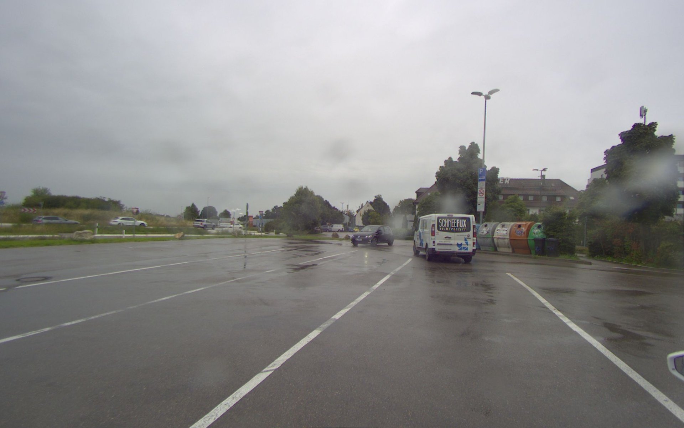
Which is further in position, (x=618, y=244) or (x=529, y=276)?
(x=618, y=244)

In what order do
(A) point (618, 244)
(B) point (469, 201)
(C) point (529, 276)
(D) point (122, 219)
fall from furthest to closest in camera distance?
(D) point (122, 219) → (B) point (469, 201) → (A) point (618, 244) → (C) point (529, 276)

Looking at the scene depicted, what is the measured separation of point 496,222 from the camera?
20839mm

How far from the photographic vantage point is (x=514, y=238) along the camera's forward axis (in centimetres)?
1959

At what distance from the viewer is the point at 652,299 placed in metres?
7.33

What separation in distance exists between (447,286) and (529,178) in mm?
68460

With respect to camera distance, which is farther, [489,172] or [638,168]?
[489,172]

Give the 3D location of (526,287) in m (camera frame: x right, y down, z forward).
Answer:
(4.28, 1.60, 8.28)

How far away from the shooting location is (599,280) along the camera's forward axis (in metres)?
9.47

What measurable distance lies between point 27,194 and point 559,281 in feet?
273

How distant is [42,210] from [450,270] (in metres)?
58.5

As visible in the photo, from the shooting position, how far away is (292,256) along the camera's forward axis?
553 inches

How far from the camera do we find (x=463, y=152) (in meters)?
27.6

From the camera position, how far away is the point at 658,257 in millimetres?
14886

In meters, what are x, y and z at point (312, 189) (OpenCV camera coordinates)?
(-3.76, -3.05, 40.74)

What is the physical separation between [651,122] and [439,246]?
14809 mm

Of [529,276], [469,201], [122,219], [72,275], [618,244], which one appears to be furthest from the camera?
[122,219]

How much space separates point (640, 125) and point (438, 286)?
1491cm

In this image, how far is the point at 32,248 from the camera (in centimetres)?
1341

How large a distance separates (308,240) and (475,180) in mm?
20783

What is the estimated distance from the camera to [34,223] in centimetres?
3831

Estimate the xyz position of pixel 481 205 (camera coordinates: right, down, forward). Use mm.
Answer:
(9205, -687, 23544)

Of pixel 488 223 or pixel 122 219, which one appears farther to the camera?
pixel 122 219
